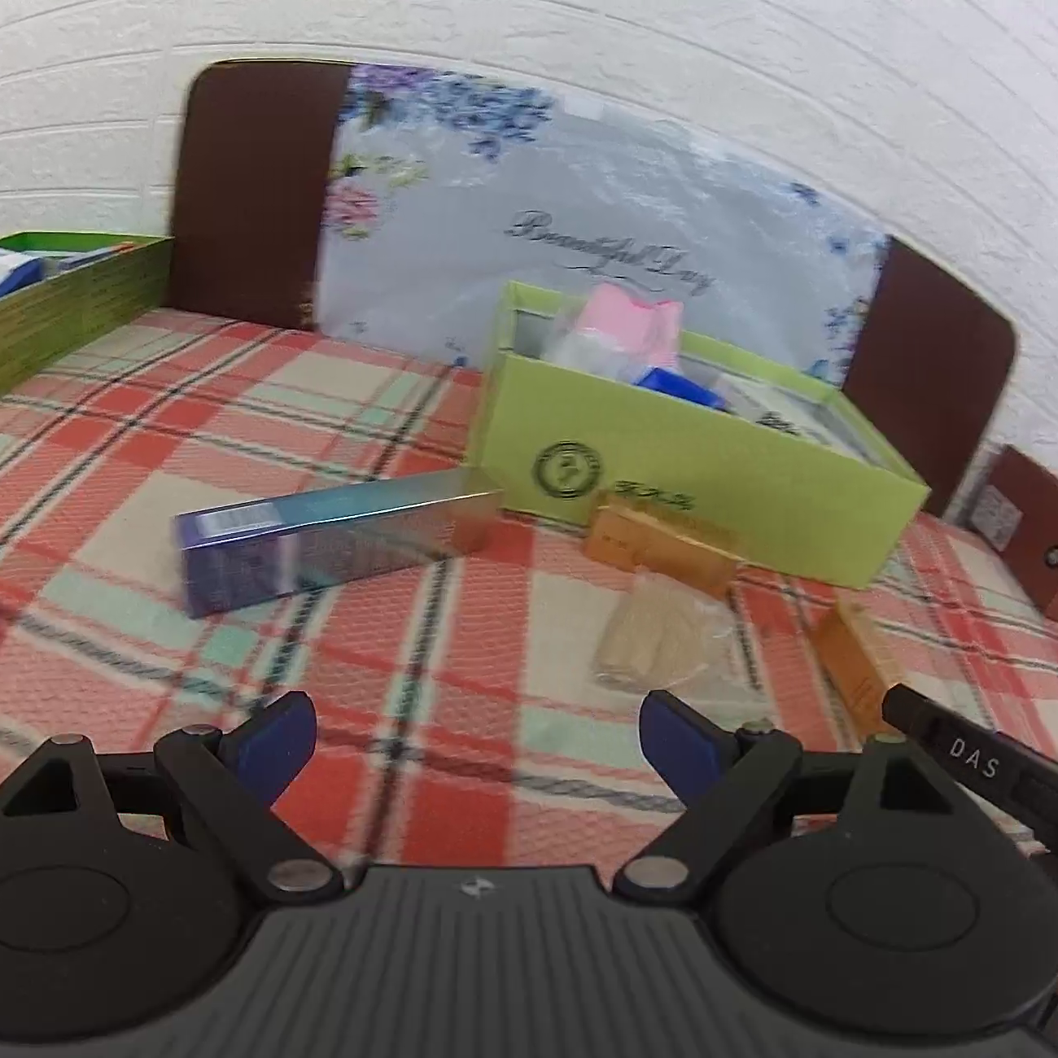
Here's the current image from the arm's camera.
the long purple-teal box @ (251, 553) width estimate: 0.039 m.
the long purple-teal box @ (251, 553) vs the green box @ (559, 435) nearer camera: The long purple-teal box.
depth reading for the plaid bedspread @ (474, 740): 0.203 m.
